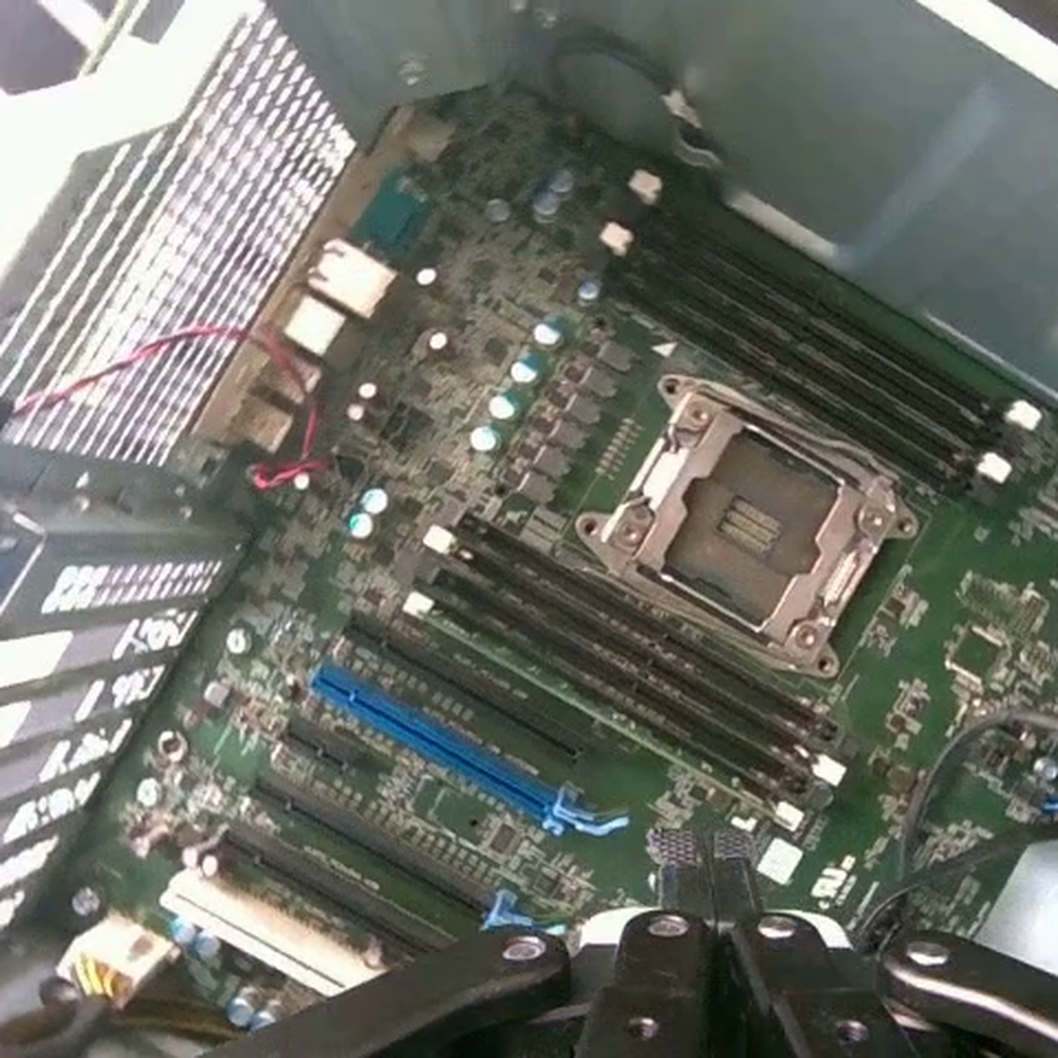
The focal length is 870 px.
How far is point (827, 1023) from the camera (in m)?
0.078
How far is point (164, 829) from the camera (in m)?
0.293
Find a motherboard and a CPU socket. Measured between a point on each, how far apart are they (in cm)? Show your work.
Motherboard: pixel (668, 541), depth ≈ 29.4 cm
CPU socket: pixel (752, 523), depth ≈ 30.3 cm
Offset across the image ≈ 3.0 cm
Depth offset = 30.3 - 29.4 = 0.9 cm
Straight-line distance = sqrt(offset across the image^2 + depth offset^2) = sqrt(3.0^2 + 0.9^2) = 3.1 cm
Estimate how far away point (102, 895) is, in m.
0.292
